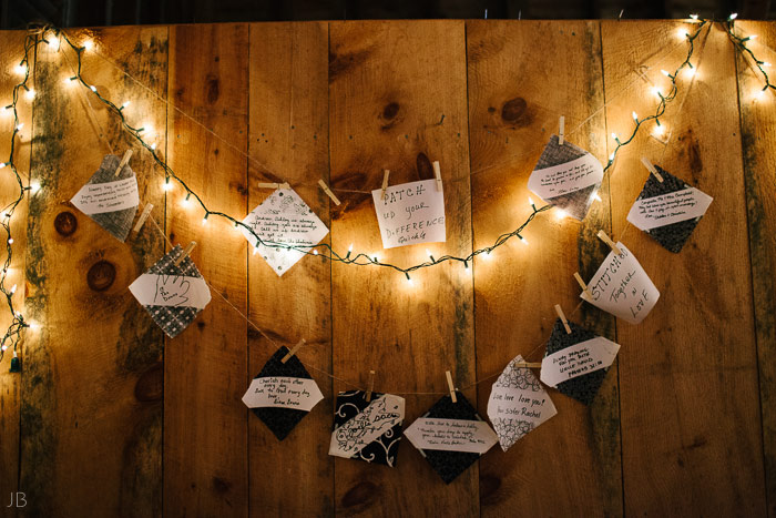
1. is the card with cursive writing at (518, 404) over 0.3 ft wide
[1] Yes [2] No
[1]
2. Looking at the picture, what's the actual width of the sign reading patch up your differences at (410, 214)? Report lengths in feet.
0.5 ft
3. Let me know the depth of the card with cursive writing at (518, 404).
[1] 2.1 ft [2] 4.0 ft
[2]
